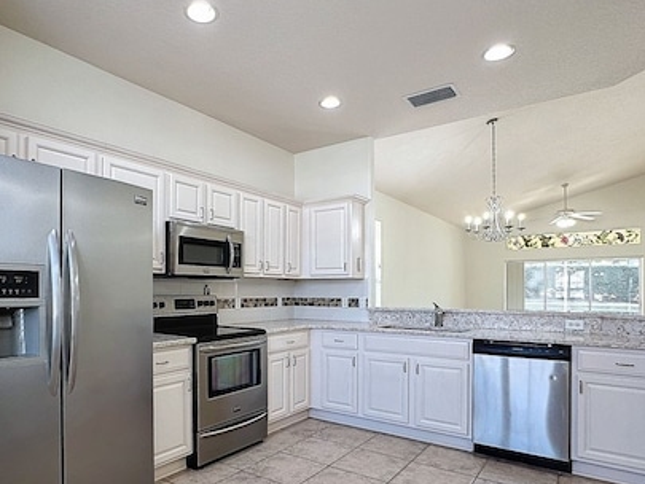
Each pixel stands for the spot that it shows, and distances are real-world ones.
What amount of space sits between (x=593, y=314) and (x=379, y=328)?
1.56 m

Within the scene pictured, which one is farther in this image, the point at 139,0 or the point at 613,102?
the point at 613,102

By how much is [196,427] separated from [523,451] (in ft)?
7.63

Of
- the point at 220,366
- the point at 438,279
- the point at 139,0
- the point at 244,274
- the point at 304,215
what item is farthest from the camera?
the point at 438,279

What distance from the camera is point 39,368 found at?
5.40 feet

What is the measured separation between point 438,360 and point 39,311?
9.39ft

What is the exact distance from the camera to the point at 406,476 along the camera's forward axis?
2770 mm

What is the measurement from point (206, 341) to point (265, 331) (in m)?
0.68

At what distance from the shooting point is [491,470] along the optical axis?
2959mm

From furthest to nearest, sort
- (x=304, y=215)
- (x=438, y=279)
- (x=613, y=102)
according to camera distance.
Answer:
(x=438, y=279), (x=613, y=102), (x=304, y=215)

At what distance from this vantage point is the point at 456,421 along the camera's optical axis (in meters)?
3.33

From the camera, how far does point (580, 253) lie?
10.2m

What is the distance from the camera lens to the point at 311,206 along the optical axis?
4525mm

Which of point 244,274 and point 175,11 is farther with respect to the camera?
point 244,274

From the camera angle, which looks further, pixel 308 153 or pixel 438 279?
pixel 438 279

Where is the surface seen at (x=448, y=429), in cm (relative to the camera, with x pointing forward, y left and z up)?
(335, -97, -150)

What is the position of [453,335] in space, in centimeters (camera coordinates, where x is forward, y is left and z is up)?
(346, -101, -76)

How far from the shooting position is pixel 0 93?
2399 mm

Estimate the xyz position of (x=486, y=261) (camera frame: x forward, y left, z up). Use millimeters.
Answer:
(11722, -4150, -623)

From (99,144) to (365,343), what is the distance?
2.63 meters

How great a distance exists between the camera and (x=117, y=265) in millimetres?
2039

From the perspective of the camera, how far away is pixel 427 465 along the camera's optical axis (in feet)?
9.80

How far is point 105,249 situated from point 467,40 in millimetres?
2493
